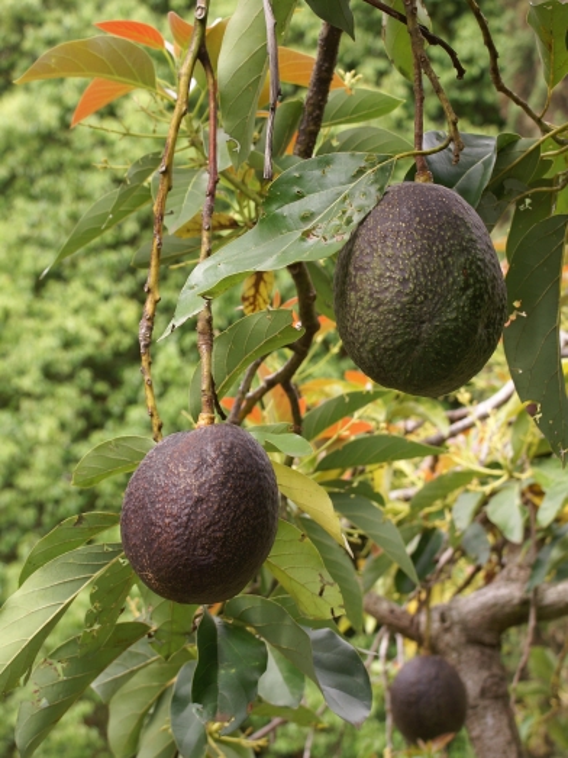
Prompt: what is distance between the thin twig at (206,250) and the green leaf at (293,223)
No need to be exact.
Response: 50 mm

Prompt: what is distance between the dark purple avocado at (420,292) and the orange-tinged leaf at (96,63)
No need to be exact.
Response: 403 mm

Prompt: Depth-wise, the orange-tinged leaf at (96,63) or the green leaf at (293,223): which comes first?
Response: The green leaf

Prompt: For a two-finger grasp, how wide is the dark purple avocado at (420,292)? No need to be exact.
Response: 91 mm

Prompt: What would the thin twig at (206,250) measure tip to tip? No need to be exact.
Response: 198 mm

